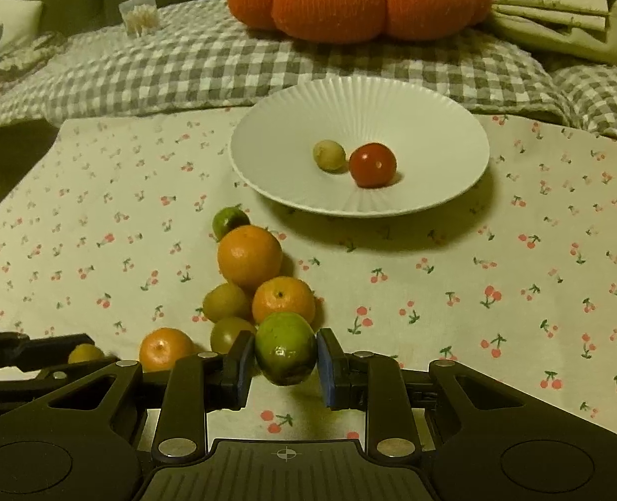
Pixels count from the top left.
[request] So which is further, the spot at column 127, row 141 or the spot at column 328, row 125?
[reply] It would be the spot at column 127, row 141.
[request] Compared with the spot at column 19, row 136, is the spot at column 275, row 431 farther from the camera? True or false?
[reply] False
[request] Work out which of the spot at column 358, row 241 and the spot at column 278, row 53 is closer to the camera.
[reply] the spot at column 358, row 241
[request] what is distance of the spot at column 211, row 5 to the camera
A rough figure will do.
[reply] Its depth is about 67 centimeters.
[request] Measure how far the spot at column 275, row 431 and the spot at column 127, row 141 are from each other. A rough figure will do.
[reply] About 38 centimeters, straight-line.
